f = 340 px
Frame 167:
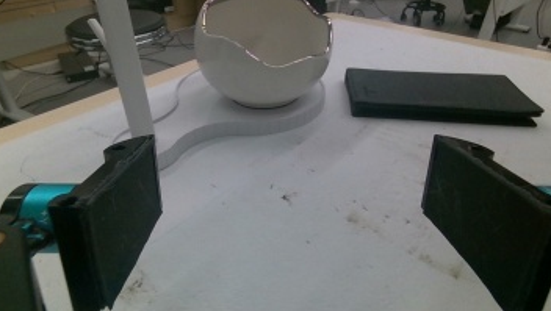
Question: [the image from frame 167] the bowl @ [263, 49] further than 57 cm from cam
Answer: no

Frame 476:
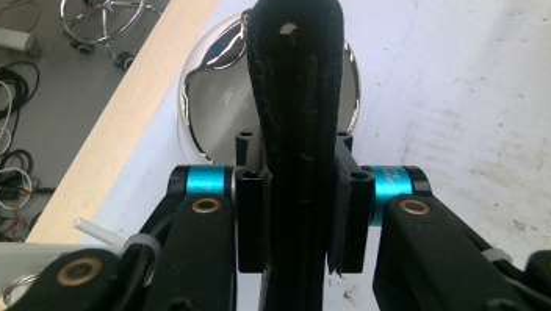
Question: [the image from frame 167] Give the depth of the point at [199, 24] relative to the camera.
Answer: 30.8 cm or so.

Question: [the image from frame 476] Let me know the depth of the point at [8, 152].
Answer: Close to 114.8 cm.

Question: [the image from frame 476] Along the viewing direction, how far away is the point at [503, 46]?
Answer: Looks like 31.1 cm.

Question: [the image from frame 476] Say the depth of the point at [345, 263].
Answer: Approximately 8.5 cm.

